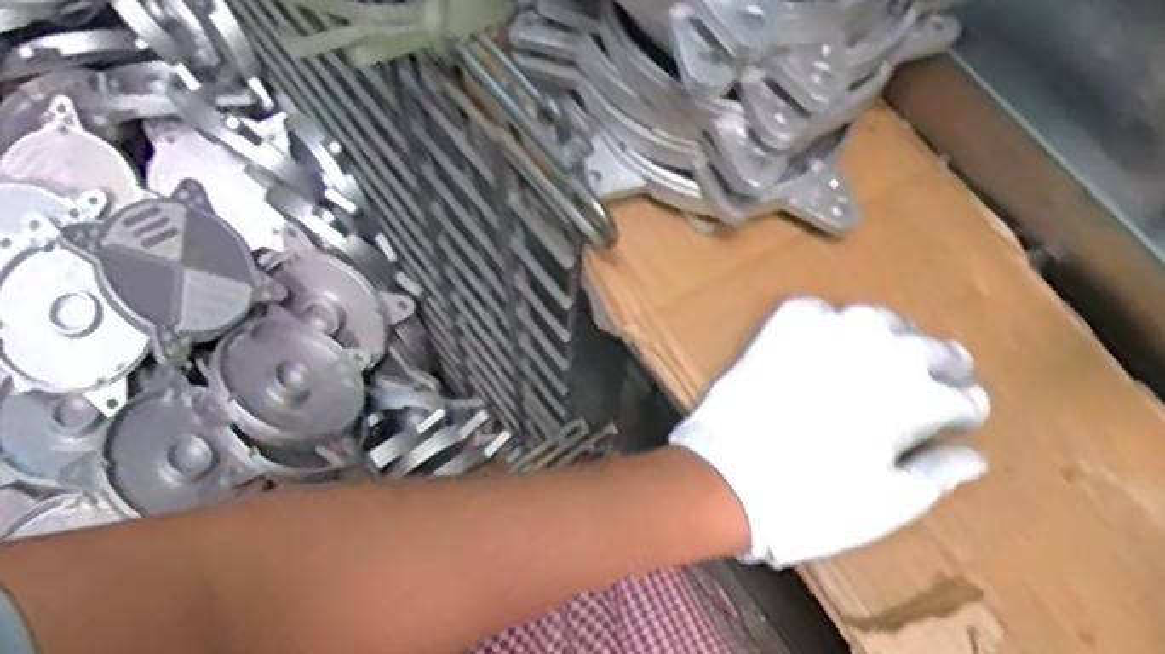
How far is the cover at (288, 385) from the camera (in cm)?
90.4
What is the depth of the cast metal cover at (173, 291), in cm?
89.1
